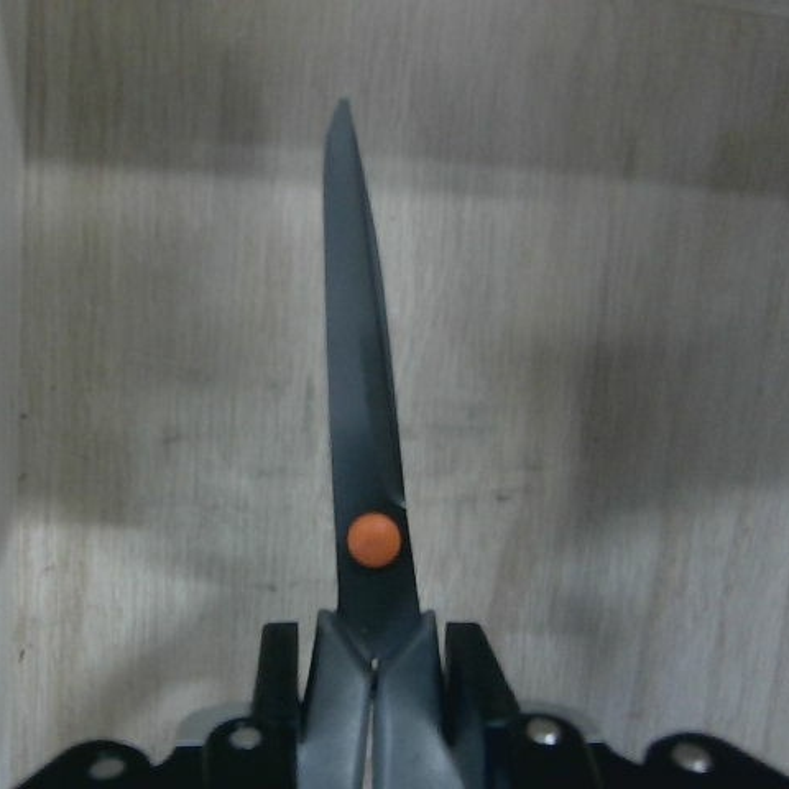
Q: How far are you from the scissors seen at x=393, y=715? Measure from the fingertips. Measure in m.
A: It measures 0.018 m.
